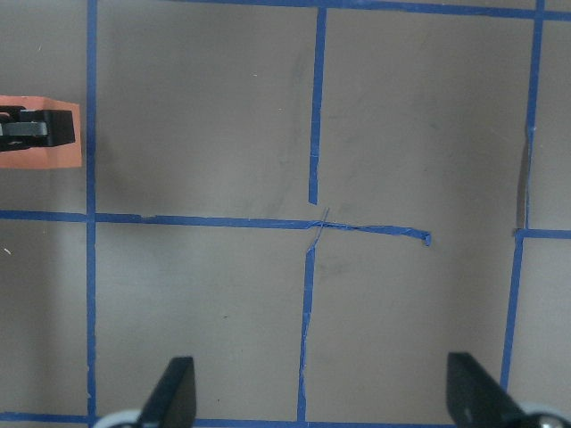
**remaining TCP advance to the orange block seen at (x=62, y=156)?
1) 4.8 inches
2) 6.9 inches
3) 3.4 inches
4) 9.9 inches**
4

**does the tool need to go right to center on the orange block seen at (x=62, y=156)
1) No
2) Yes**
1

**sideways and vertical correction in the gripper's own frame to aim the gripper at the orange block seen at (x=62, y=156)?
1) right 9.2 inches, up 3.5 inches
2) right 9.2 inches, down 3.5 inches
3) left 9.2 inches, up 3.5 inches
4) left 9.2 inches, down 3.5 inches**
3

